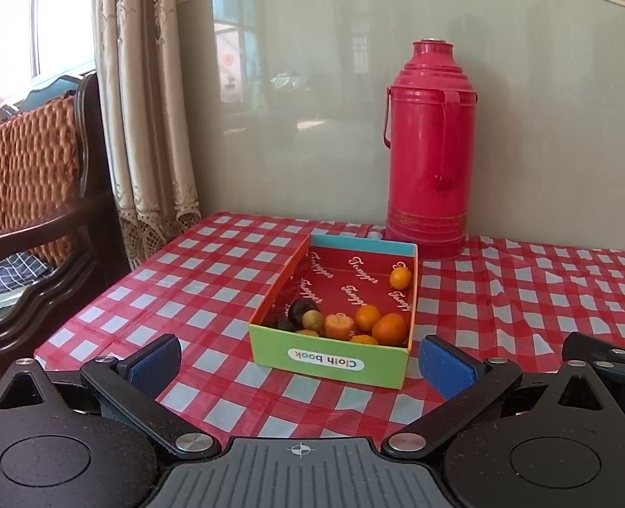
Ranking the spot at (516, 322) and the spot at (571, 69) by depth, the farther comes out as the spot at (571, 69).
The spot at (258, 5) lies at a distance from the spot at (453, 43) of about 40.7 centimetres.
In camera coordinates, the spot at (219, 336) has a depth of 43.2 centimetres.
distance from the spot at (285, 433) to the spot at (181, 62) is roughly 81.1 centimetres
